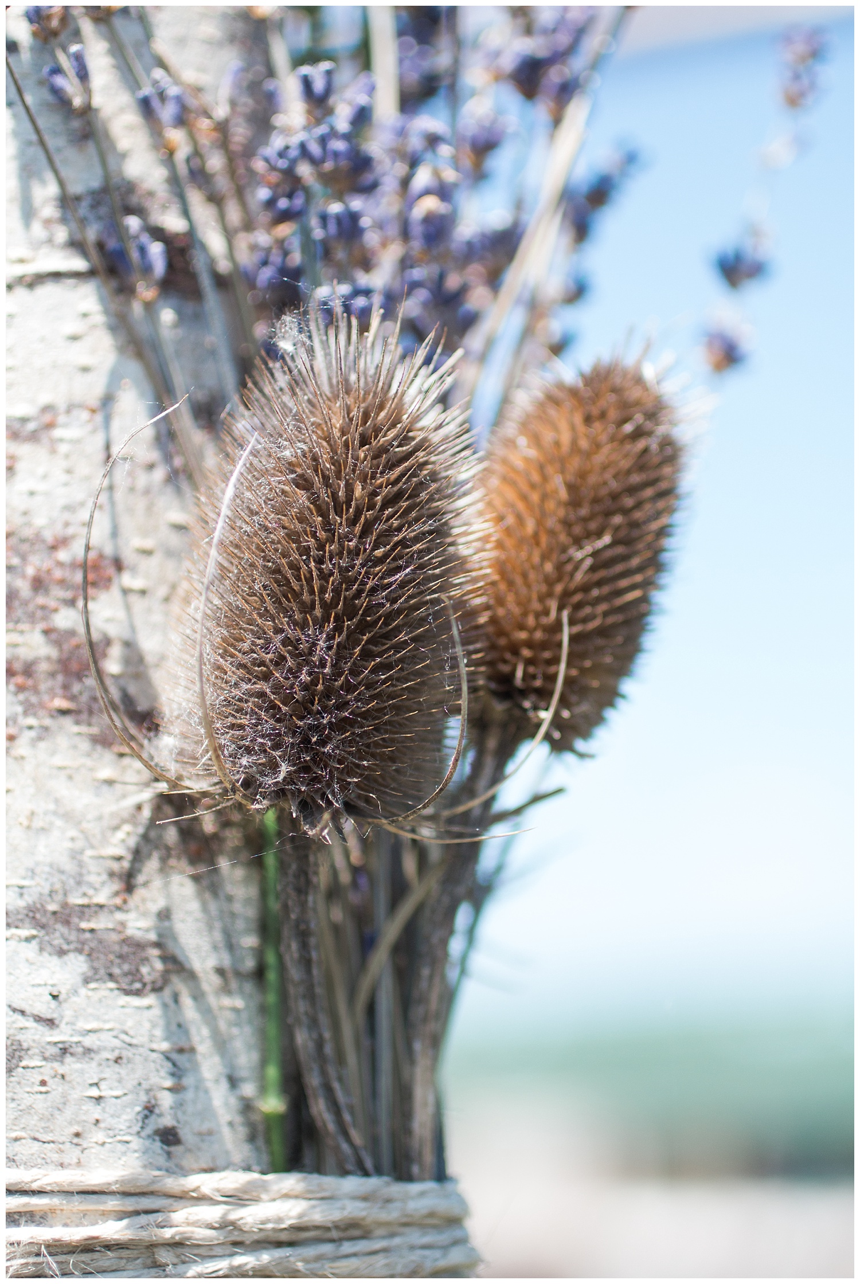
The direct distance between the green stem at (x=272, y=1006) and the orange-brown teasel pod at (x=575, y=538) works out to 75 mm.
The camera's distance to the orange-brown teasel pod at (x=575, y=538) comes out to 171 mm.
The green stem at (x=272, y=1006) is at a depth of 166 mm.
The dried plant stem at (x=437, y=947) lies at a distance from the spot at pixel (x=96, y=813) of about 50 mm.
